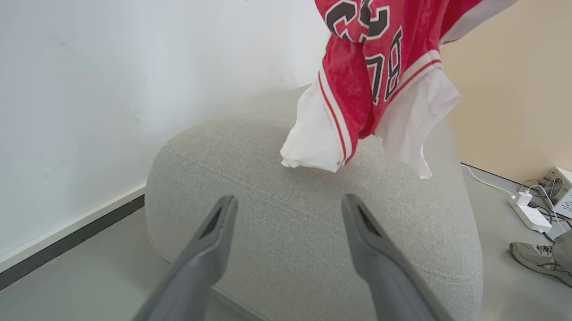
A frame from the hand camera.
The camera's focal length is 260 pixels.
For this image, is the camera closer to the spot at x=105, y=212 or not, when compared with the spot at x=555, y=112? Yep.
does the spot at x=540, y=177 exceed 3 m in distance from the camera Nope.
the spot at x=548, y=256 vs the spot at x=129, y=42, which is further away The spot at x=548, y=256.
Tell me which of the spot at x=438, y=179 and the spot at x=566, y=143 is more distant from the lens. The spot at x=566, y=143.
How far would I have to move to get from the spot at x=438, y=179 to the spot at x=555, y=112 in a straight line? 1.235 m.
